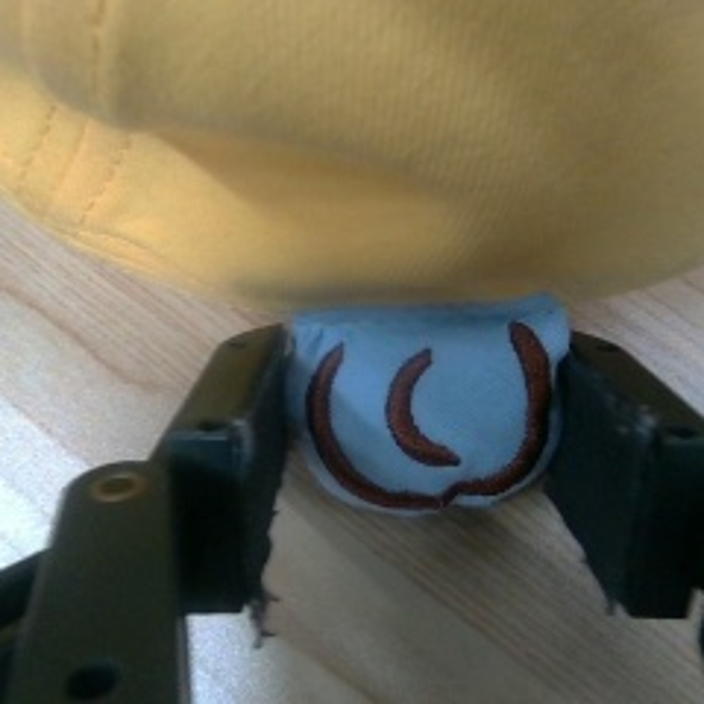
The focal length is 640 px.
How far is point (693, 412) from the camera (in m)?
0.07
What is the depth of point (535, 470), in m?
0.09
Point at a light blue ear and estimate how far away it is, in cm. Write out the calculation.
Pixel: (423, 409)
Edges: (292, 416), (555, 399)
Size in pixels = √((555 - 292)² + (416 - 399)²) = 264 px
Physical size ≈ 3.6 cm
Distance = focal length · physical size / size in pixels = 640 · 3.6 / 264 = 8.7 cm
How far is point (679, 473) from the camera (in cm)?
6.7
